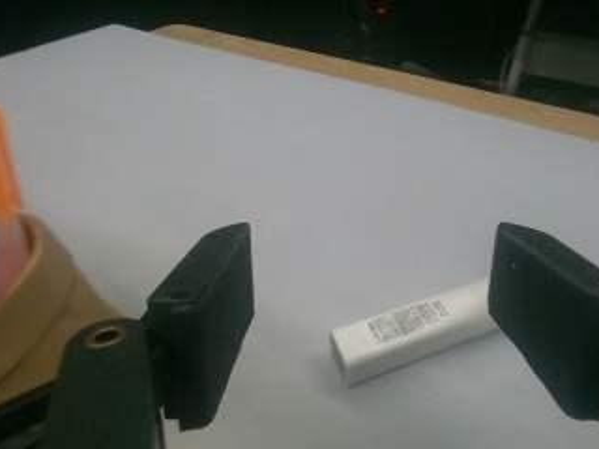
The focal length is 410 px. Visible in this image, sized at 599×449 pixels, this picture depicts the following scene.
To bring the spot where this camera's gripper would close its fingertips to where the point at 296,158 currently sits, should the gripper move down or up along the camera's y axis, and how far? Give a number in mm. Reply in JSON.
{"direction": "up", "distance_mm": 60}

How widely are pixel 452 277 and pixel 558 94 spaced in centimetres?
191.7

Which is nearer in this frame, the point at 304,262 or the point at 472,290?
the point at 472,290

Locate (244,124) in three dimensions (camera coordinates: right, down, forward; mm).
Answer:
(-47, -87, 356)

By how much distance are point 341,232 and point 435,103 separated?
200 mm

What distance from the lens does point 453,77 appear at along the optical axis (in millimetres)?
1783

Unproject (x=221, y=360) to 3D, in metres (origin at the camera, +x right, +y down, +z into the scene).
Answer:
(-0.015, 0.026, 0.080)

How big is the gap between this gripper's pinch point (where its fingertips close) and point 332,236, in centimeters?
13.5

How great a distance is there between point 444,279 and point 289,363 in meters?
0.095

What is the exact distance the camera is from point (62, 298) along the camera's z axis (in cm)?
13.9

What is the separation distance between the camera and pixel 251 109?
37.6 centimetres

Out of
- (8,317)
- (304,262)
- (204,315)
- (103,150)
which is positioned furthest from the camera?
(103,150)

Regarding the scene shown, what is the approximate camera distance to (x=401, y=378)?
0.175m

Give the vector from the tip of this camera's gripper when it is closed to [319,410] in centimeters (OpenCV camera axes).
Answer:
(-0.8, 6.9, 5.6)

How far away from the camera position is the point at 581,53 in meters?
1.345

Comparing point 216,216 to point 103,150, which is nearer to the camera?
point 216,216

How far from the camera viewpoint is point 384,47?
2005mm

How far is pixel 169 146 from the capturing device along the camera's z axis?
33.1 centimetres

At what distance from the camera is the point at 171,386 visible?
70mm

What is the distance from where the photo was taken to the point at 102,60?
47.3 cm

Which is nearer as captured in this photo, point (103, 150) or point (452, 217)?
point (452, 217)

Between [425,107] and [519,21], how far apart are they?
1.550 metres

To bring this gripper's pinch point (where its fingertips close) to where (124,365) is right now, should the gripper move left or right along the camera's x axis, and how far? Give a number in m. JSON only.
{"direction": "left", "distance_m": 0.042}

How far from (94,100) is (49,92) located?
5.3 cm

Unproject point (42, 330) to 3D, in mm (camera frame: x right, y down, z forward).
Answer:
(-79, 33, 130)

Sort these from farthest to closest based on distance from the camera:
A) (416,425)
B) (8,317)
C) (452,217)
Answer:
(452,217), (416,425), (8,317)

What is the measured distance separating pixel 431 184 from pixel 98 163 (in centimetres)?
24.7
